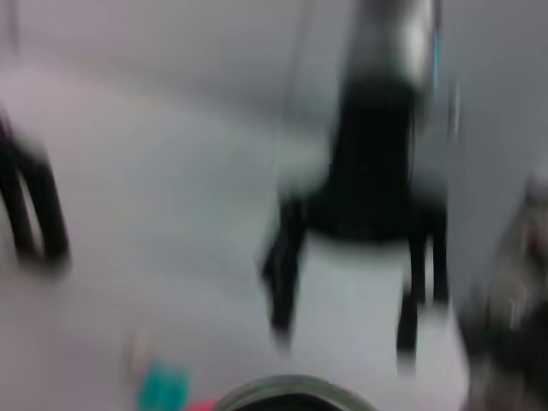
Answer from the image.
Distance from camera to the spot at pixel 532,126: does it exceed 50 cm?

yes

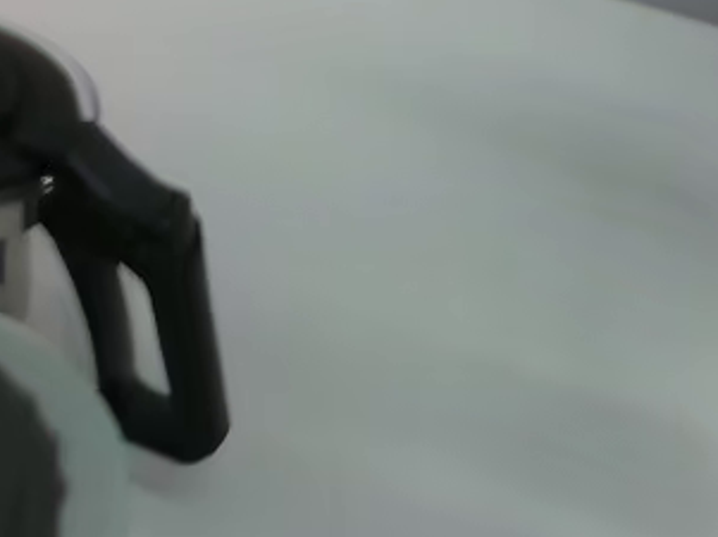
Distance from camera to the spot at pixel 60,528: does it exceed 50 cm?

no

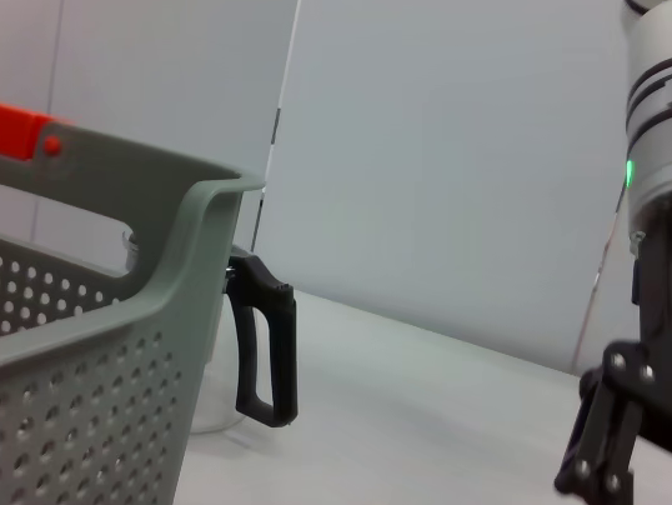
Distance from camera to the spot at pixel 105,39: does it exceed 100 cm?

no

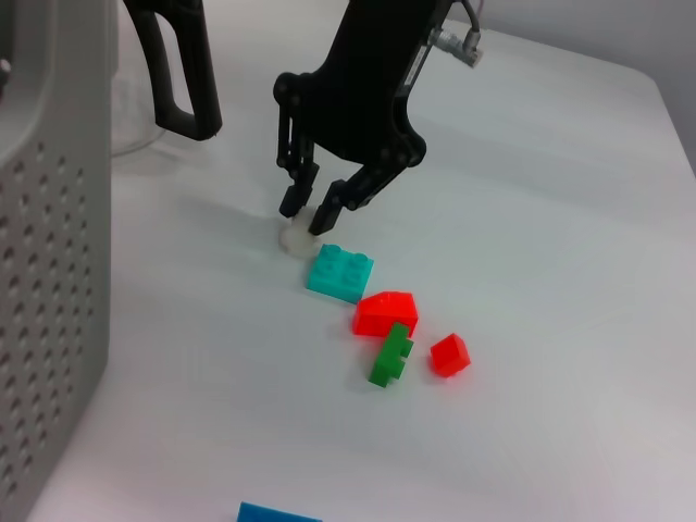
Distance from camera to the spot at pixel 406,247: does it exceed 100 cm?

no

